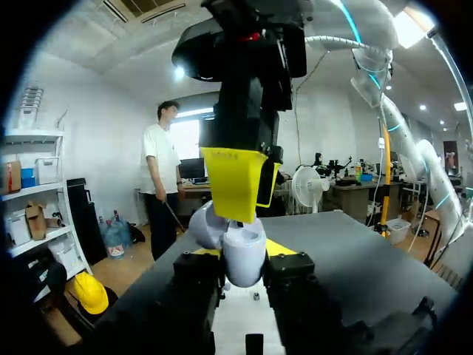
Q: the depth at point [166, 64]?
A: 169.6 cm
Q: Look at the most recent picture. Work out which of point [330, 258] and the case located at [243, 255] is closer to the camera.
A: the case located at [243, 255]
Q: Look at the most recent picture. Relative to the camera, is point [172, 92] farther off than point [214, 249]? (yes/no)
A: yes
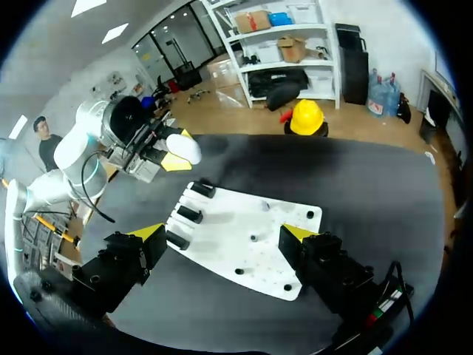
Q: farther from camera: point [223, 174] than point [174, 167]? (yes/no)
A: yes
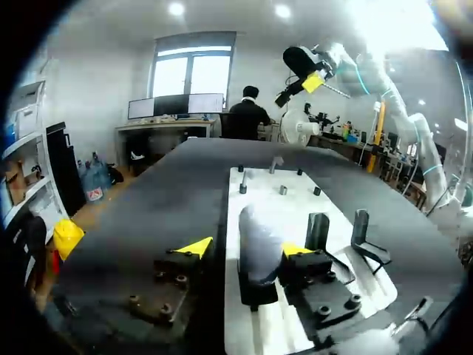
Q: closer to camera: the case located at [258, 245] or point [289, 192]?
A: the case located at [258, 245]
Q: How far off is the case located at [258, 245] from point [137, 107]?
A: 303.3 cm
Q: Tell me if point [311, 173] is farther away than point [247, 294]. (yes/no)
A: yes
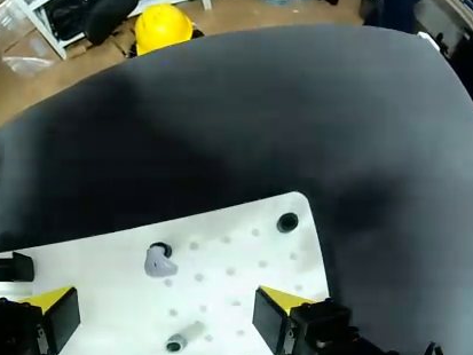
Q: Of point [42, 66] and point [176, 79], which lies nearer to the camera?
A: point [176, 79]
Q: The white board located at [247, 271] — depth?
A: 14.2 cm
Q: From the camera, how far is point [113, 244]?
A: 14.6 cm
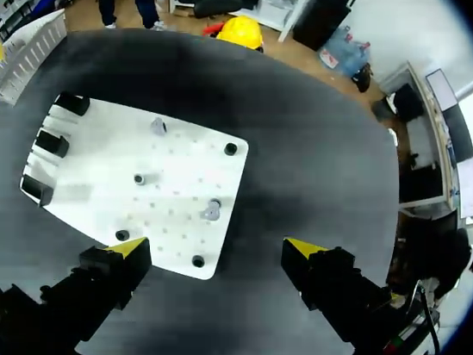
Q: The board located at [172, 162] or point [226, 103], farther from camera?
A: point [226, 103]
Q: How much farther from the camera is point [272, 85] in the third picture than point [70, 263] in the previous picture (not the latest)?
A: 224.3 cm
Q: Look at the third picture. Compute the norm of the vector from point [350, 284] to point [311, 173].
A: 28.3 cm
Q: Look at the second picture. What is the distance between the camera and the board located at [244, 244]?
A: 24.2 cm
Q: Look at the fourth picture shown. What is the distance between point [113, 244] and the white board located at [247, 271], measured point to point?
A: 9.2 cm
